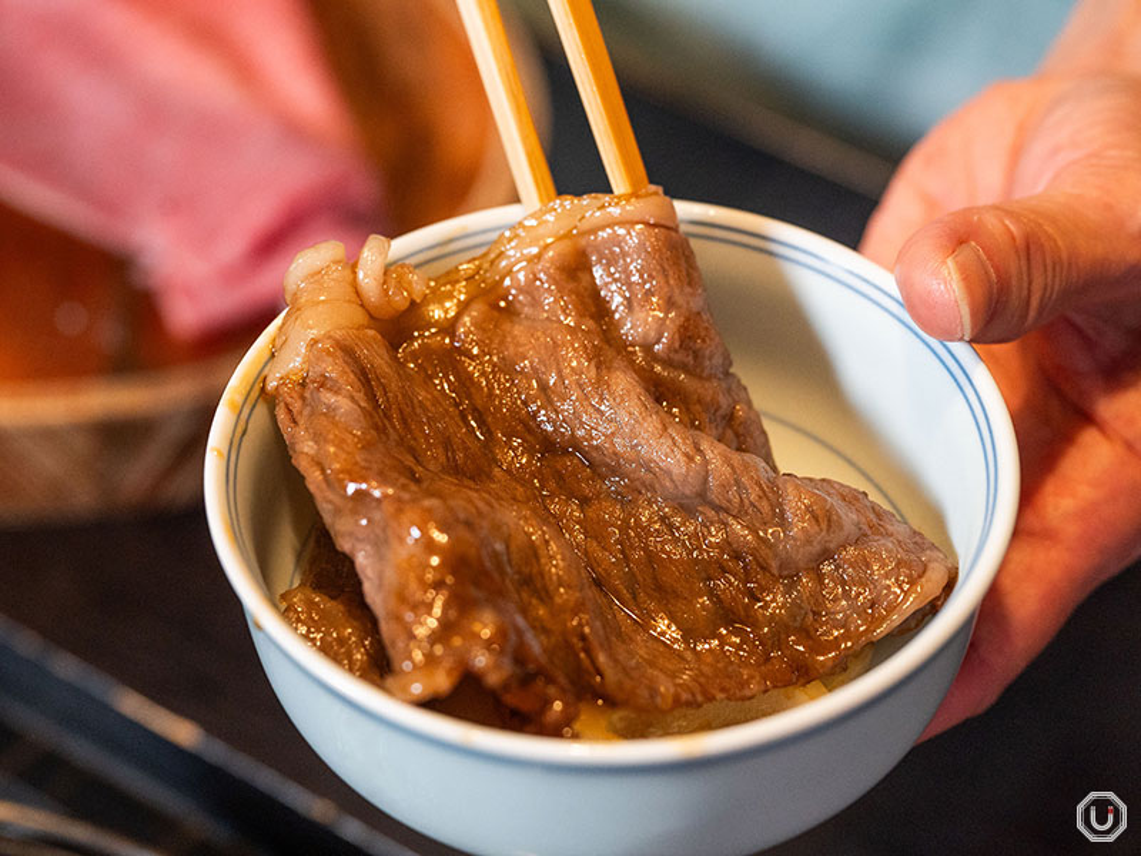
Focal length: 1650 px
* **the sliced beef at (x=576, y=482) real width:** 6.7 centimeters
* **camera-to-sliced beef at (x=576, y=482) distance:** 22.3 centimeters
